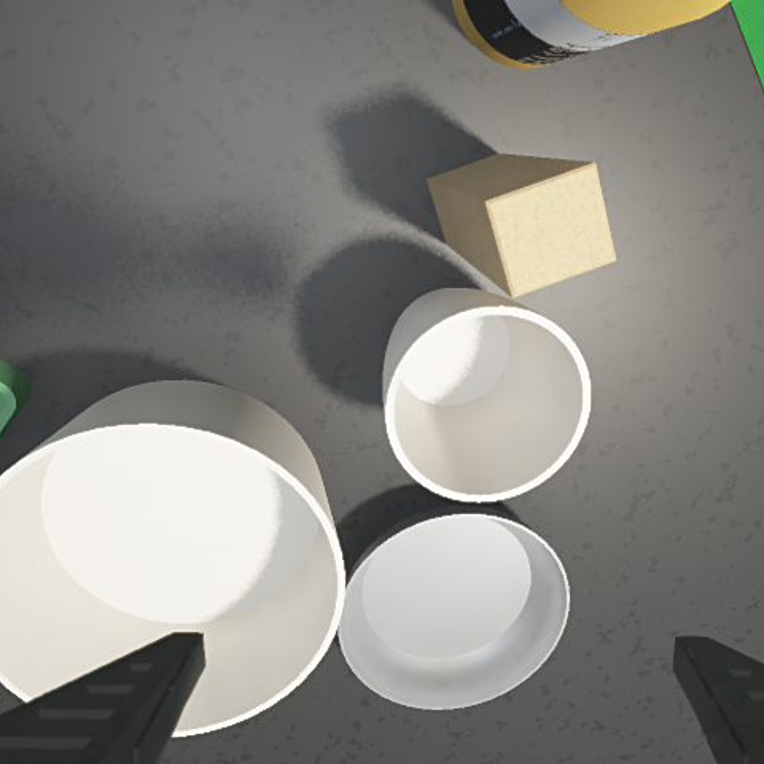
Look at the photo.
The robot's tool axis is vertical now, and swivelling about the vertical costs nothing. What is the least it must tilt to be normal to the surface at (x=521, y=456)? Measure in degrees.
86°.
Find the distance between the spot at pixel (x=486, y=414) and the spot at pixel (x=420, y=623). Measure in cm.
11 cm.
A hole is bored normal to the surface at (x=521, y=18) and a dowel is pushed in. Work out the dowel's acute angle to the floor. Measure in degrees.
0°.
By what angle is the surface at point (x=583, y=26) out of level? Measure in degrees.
90°.
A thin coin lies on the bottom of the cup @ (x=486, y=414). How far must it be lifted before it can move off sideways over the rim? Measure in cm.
6 cm.
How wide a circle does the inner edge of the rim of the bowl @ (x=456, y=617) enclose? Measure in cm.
10 cm.
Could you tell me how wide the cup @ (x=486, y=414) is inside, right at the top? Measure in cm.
6 cm.
